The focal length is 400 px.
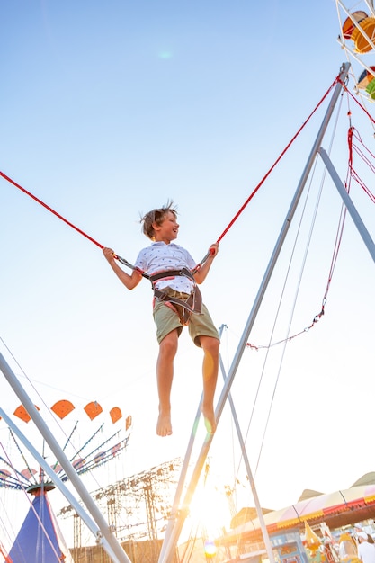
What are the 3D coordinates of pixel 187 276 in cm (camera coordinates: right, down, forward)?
(0, -3, 259)

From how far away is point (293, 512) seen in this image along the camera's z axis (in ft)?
49.4

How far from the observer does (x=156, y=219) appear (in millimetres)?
3023

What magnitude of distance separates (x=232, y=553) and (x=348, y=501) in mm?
11452

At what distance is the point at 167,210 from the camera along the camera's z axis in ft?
10.0

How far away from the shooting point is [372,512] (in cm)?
1288

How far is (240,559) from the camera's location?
29.5 ft

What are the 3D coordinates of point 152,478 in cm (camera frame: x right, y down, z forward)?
(-206, 1160, 2378)

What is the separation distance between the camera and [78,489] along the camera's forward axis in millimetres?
1667

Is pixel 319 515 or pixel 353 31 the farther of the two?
pixel 319 515

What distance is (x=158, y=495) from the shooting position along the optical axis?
2400 centimetres

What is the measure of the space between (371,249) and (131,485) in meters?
25.2

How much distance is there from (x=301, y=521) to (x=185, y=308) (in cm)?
1452

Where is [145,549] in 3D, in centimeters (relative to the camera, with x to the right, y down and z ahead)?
(-246, 1564, 2358)

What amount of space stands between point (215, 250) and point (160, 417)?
1.22 meters

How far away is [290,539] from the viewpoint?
11.9 meters

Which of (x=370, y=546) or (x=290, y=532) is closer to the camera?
(x=370, y=546)

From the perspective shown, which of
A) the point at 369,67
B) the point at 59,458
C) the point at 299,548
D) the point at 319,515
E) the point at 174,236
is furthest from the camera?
the point at 319,515

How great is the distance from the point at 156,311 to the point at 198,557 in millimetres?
25519

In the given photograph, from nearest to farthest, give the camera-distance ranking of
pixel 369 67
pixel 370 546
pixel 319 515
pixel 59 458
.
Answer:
pixel 59 458 → pixel 369 67 → pixel 370 546 → pixel 319 515

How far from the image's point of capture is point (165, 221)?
3004 mm

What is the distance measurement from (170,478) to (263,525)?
19.3 meters
